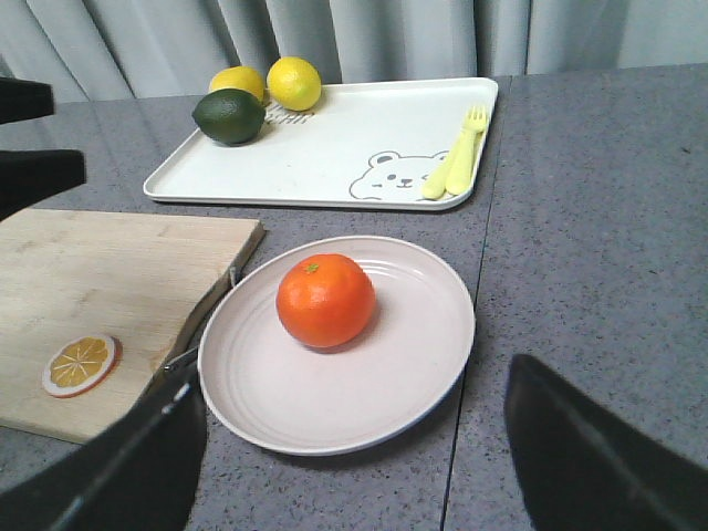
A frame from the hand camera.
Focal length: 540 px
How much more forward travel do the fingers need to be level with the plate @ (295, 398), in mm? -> Around 214 millimetres forward.
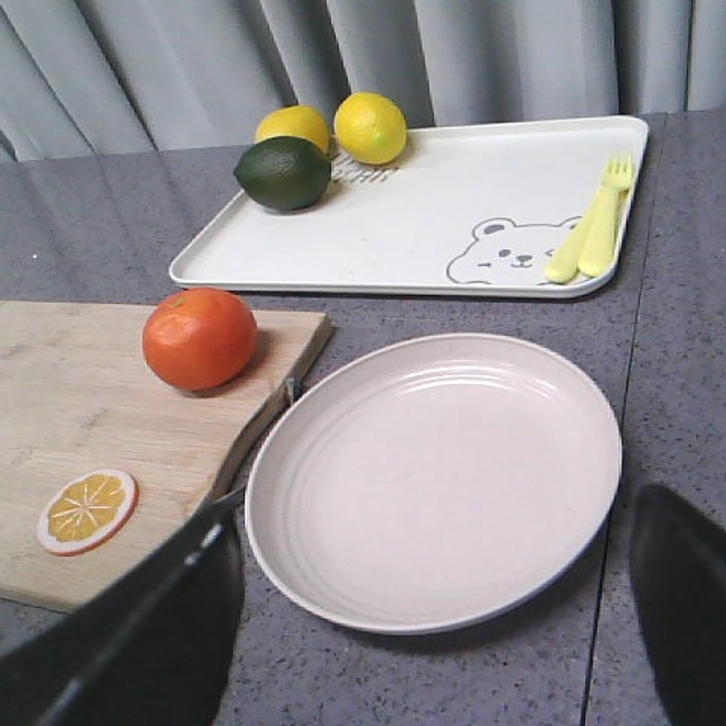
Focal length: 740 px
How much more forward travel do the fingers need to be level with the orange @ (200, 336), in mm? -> Around 333 millimetres forward.
